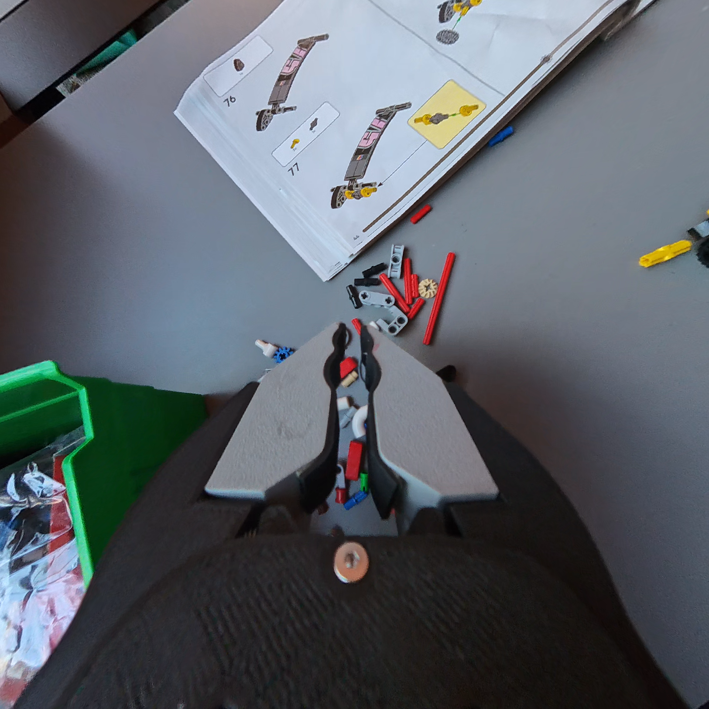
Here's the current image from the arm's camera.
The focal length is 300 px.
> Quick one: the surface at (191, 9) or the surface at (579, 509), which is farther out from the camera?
The surface at (191, 9).
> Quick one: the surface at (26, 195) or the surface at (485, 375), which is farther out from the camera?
The surface at (26, 195).
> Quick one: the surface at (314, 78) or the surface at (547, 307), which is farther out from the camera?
The surface at (314, 78).
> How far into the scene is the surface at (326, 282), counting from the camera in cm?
20.6 cm.
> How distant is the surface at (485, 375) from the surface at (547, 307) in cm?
5.8 cm.
